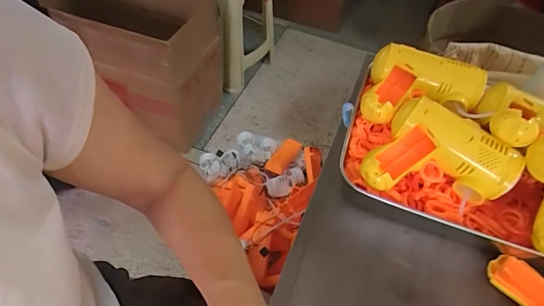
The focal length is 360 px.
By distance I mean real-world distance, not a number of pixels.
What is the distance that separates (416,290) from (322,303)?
0.319 ft

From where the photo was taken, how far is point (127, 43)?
1.006 metres

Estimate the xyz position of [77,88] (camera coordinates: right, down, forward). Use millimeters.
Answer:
(-121, -40, 224)

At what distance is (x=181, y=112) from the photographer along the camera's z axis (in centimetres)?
127.9

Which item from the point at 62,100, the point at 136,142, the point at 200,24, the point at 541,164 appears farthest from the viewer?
the point at 200,24

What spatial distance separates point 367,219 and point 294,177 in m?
0.257

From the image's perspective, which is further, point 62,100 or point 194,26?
point 194,26

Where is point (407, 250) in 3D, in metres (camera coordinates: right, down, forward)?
(0.146, 0.106, 0.390)

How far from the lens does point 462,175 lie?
38.0cm

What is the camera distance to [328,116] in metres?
1.484

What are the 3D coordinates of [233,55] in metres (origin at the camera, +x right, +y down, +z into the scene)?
(-0.155, -0.392, 1.457)

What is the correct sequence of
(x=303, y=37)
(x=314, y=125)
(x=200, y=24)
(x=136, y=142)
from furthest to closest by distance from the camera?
1. (x=303, y=37)
2. (x=314, y=125)
3. (x=200, y=24)
4. (x=136, y=142)

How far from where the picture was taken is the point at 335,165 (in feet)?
1.518

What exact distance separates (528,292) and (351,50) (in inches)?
59.46

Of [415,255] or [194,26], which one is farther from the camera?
[194,26]

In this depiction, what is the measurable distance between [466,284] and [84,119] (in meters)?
0.385

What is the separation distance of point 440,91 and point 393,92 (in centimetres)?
5.3

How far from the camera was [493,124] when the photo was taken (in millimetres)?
384

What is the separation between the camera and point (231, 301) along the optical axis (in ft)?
0.896

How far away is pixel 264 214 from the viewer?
575 millimetres

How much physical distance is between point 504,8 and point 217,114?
1.137 metres

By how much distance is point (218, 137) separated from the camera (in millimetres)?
1449

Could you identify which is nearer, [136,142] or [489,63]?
[136,142]
